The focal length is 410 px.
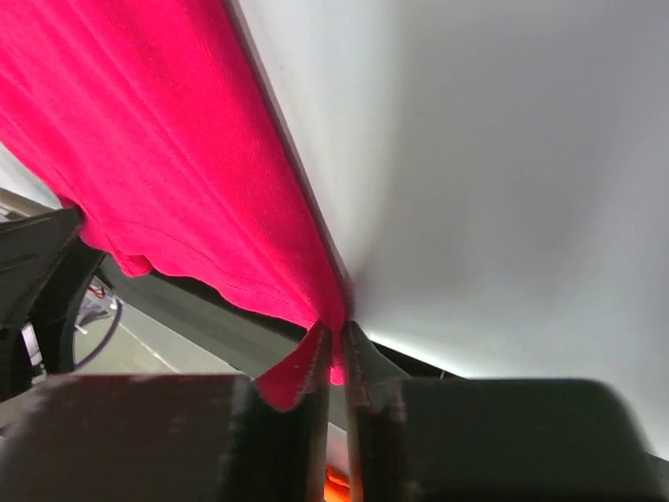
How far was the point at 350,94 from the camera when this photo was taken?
88 millimetres

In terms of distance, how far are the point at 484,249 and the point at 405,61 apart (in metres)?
0.046

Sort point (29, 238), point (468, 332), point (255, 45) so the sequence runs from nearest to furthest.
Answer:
point (255, 45)
point (468, 332)
point (29, 238)

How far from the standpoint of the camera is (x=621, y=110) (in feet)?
0.202

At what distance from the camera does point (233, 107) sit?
114 mm

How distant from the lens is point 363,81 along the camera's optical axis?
84 millimetres

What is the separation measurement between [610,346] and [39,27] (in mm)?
203

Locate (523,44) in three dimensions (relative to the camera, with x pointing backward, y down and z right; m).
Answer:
(-0.063, -0.033, 0.029)

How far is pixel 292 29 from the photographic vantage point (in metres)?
0.087

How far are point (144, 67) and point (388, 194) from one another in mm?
83

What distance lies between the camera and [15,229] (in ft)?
0.795

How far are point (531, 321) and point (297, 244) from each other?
0.075 meters

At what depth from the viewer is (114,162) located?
0.601 feet

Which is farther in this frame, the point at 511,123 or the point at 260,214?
the point at 260,214

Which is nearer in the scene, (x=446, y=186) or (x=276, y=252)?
(x=446, y=186)

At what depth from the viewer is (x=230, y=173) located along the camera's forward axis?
0.132 metres

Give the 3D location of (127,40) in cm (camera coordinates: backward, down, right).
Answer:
(-11.5, -6.1, -6.1)

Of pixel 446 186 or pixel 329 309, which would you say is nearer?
pixel 446 186

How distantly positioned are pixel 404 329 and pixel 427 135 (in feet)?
0.277

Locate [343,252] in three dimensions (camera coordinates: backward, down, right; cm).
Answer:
(-13.7, 0.0, 0.1)

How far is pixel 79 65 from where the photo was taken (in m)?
0.146

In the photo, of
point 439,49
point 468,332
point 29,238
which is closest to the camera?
point 439,49

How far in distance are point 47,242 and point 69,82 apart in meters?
0.150
